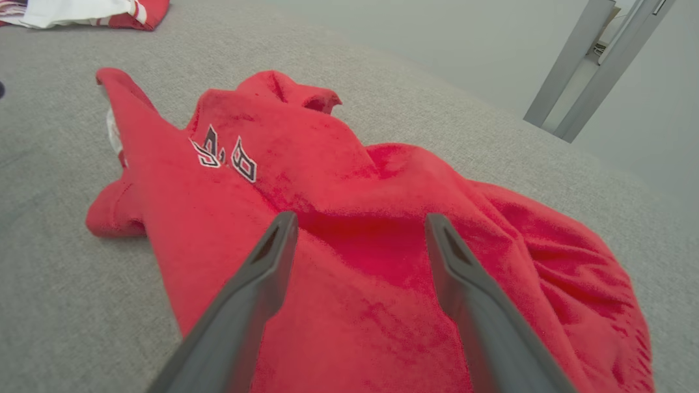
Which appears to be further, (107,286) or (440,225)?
(107,286)

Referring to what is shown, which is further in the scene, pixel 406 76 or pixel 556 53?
pixel 556 53

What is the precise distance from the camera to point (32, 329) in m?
0.135

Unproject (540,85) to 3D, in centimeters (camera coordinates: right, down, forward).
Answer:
(34.2, -19.9, 56.7)

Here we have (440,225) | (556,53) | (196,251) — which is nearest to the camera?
(440,225)

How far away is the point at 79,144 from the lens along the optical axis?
208 mm

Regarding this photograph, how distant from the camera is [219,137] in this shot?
6.61 inches

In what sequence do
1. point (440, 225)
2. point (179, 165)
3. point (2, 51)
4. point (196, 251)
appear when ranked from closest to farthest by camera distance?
point (440, 225) < point (196, 251) < point (179, 165) < point (2, 51)

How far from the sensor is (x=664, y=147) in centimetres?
48.9

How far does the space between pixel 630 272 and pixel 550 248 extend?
0.115 metres

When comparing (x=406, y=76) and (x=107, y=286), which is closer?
(x=107, y=286)

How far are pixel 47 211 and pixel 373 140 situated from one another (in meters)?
0.206

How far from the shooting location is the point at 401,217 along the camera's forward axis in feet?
0.395

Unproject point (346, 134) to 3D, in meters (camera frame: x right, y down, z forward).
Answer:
(-0.001, -0.031, 0.158)

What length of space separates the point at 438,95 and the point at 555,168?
5.18 inches

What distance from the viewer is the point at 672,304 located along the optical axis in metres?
0.181

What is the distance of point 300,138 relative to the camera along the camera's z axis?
14.9 cm

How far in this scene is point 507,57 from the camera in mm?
578

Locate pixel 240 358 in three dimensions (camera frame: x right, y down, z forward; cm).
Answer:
(-2.3, 3.4, 6.6)

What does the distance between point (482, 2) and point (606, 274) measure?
595 mm

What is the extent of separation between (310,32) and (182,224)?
36.1 centimetres

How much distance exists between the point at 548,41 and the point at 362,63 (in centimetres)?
37.8

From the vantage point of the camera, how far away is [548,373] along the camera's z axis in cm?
5.8
